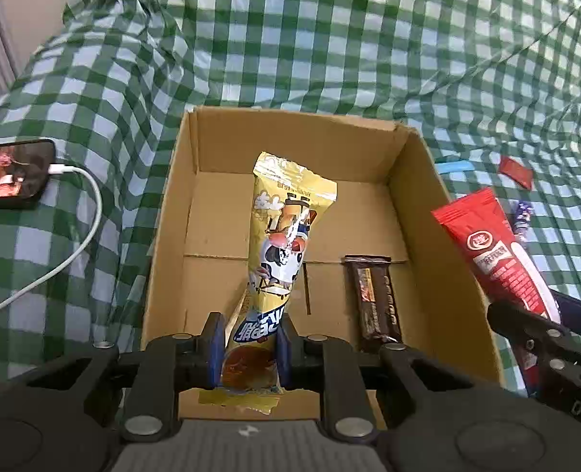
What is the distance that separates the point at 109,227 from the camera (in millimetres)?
365

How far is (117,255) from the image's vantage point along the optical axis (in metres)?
0.376

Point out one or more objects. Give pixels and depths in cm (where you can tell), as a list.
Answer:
- shiny wrapper (376, 297): 37.0 cm
- green-and-white checked cloth (310, 33): 57.7 cm
- open brown cardboard box (208, 139): 41.8 cm
- white charging cable (68, 258)

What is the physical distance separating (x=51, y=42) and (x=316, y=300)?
0.547 meters

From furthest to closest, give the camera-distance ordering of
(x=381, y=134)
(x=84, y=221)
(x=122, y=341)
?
1. (x=381, y=134)
2. (x=122, y=341)
3. (x=84, y=221)

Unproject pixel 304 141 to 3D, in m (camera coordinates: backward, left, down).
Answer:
(-0.432, -0.019, -0.116)

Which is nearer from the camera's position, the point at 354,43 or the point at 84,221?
the point at 84,221

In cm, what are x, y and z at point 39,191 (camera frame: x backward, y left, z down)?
(-24.7, 21.0, -3.8)

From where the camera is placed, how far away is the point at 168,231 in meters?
0.309

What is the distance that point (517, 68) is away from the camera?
2.040 feet

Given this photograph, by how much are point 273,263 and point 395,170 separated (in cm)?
37.8

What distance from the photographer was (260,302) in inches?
5.17

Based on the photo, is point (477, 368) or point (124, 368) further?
point (477, 368)

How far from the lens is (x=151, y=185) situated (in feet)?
1.560

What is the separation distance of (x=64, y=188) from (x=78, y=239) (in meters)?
0.051

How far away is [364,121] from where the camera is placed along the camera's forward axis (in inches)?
16.46

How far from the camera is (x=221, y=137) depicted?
0.416 m

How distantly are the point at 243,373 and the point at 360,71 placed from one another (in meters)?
0.619
